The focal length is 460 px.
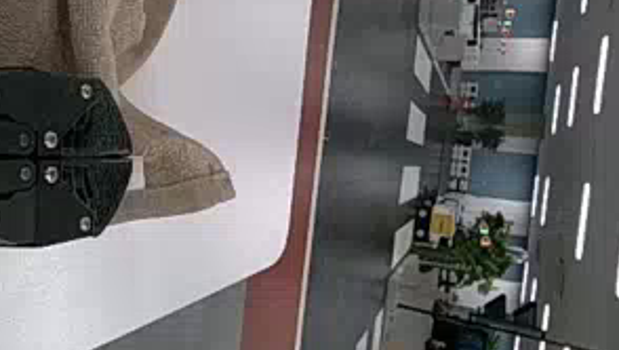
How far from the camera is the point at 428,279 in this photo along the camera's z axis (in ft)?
32.355

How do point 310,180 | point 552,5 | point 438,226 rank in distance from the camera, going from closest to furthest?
point 310,180
point 438,226
point 552,5

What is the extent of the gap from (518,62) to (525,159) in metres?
2.889

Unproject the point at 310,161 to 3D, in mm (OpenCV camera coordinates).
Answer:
(1, -94, 3040)

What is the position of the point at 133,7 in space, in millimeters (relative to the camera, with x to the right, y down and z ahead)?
(-108, -102, 269)

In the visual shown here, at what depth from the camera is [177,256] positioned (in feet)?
1.182

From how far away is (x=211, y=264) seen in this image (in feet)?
1.332

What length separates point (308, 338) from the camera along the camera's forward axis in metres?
3.481

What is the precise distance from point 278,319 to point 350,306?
1.849 m

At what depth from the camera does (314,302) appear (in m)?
3.533

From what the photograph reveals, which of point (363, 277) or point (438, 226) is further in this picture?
point (438, 226)

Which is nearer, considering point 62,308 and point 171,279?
point 62,308

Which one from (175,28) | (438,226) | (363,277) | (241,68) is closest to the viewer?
(175,28)

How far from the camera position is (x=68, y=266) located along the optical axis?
0.262 meters

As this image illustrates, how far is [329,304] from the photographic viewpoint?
12.827 feet

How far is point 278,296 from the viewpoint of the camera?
2871mm

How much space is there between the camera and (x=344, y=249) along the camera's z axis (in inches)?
163.50

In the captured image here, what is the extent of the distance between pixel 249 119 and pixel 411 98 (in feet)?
21.465

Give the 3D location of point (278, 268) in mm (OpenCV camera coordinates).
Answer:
(-192, 569, 2814)

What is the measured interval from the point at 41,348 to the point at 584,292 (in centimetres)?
852.1

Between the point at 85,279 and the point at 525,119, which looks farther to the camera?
the point at 525,119

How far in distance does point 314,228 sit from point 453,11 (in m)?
4.980

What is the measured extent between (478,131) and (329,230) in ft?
38.724
